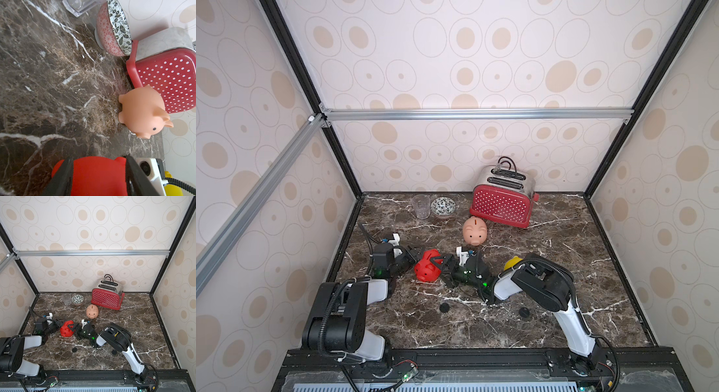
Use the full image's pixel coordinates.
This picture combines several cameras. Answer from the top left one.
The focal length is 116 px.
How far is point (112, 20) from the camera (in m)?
0.29
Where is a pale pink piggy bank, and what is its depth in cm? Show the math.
Location: (142, 110)
Edges: (120, 122), (164, 104)
Apparent size = sqrt((164 - 120)^2 + (122 - 104)^2) = 48 px
Physical size: about 11.0 cm
Distance = focal length * physical size / apparent size = 116 * 11.0 / 48 = 26.6 cm
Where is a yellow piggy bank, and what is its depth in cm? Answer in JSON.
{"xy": [173, 190], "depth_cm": 30.1}
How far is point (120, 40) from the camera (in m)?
0.30
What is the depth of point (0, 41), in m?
0.12
